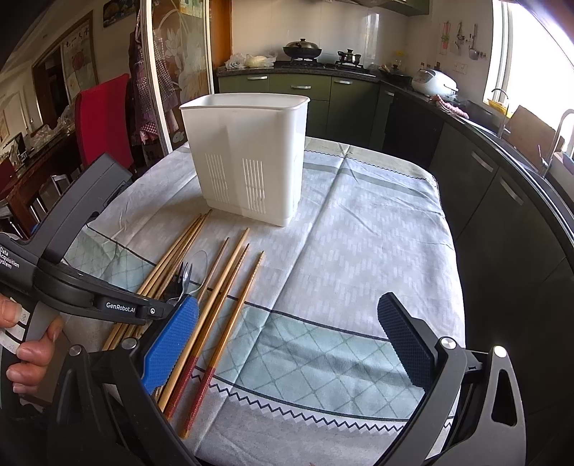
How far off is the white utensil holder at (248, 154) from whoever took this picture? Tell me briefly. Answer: Looks like 22.1 cm.
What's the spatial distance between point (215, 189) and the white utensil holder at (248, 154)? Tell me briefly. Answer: I'd say 8.6 cm.
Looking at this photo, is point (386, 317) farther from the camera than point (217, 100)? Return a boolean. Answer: False
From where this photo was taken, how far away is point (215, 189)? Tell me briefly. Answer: It's 28.3 cm away.
